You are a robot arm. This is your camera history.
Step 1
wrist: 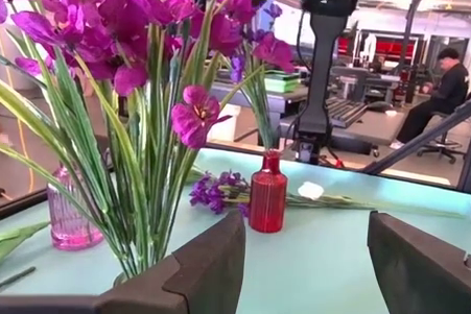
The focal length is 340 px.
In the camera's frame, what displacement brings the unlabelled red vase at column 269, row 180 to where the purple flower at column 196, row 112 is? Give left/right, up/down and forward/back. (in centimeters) 3.4 left, 5.1 up, 32.9 back
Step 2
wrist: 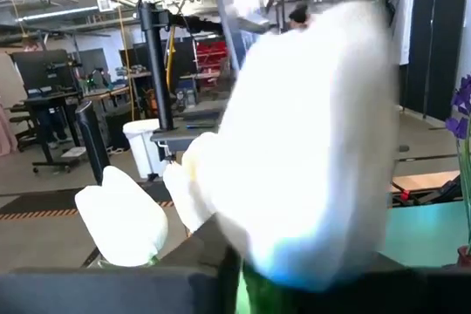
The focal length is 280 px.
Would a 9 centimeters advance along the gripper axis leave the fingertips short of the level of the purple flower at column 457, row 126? yes
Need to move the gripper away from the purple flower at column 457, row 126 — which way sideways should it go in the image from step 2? left
